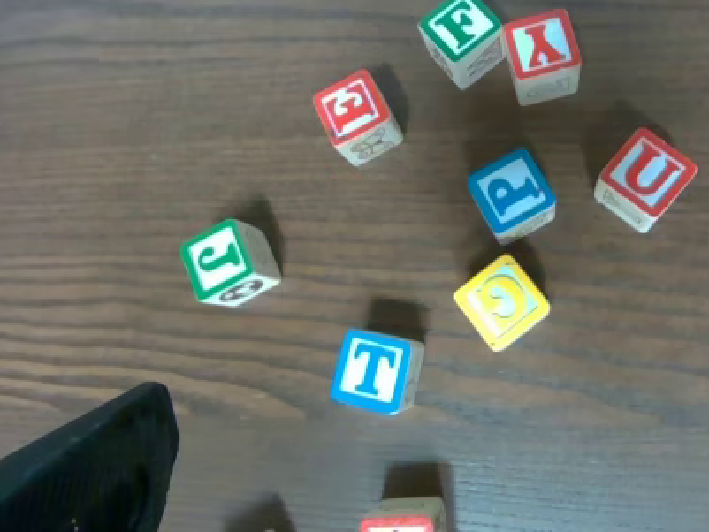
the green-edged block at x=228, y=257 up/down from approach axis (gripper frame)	6.1 centimetres down
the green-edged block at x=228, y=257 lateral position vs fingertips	9.7 centimetres left
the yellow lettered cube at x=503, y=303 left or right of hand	right
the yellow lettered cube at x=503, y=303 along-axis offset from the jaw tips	12.6 centimetres
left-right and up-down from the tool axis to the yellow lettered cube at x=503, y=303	2.5 centimetres right / 6.5 centimetres down
